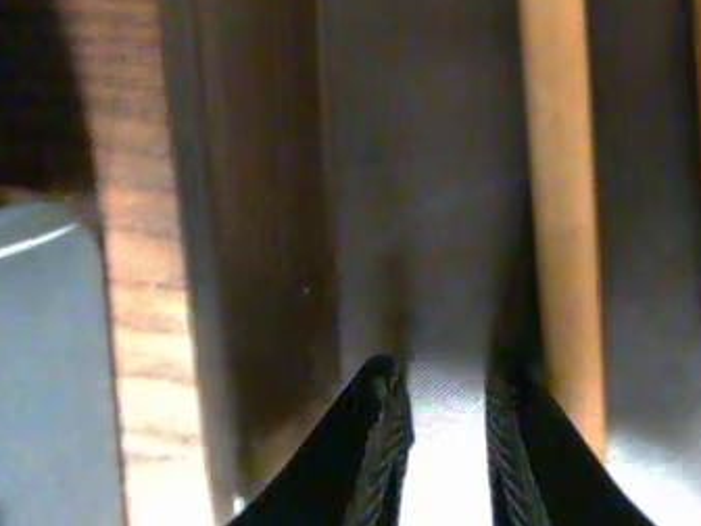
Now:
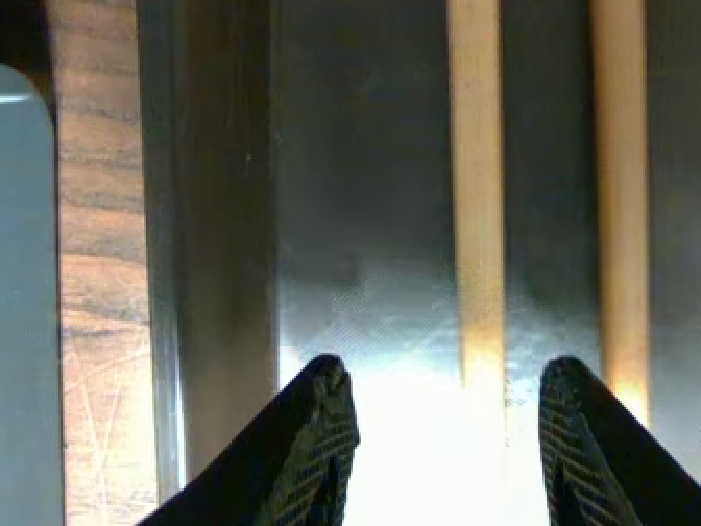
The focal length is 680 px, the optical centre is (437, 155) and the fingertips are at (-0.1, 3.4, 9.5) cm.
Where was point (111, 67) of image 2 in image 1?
[155, 185]
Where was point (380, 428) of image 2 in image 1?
out of view
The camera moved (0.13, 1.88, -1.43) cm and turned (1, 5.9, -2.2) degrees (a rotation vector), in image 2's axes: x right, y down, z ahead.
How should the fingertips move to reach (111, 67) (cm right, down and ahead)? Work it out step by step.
In image 1: (155, 185)
Lens distortion: small
With the camera's turn undone = (155, 185) rotated by (-1, -5.9, 2.2) degrees = (67, 186)
Shift in y = 186 - 67 = 119 px
Pixels from centre = 186 - 155 = 31 px
Depth = (focal length × move down - pixels from centre × move ahead) / shift = (680 × 1.88 - 31 × (-1.43)) / 119 = (1278.4 - (-44.33)) / 119 = 1322.73 / 119 = 11.1 cm
Right of the camera = (x - centre x) × depth / focal length = (111 - 437) × 11.1 / 680 = -5.3 cm
Down from the camera = (y - centre y) × depth / focal length = (67 - 155) × 11.1 / 680 = -1.4 cm
From the fingertips = (right, down, depth) - fingertips = (-5.3, -1.4, 11.1) - (-0.1, 3.4, 9.5) = (-5.2, -4.8, 1.6) cm
Between the fingers? no
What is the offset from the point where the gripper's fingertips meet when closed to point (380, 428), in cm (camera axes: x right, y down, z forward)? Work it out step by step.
In image 1: out of view, so can't triangulate
Depth by eye ≈ 11.6 cm
Right of the camera = (x - centre x) × depth / focal length = (380 - 437) × 11.6 / 680 = -1.0 cm
Down from the camera = (y - centre y) × depth / focal length = (428 - 155) × 11.6 / 680 = 4.7 cm
From the fingertips = (right, down, depth) - fingertips = (-1.0, 4.7, 11.6) - (-0.1, 3.4, 9.5) = (-0.9, 1.3, 2.1) cm
Between the fingers? no
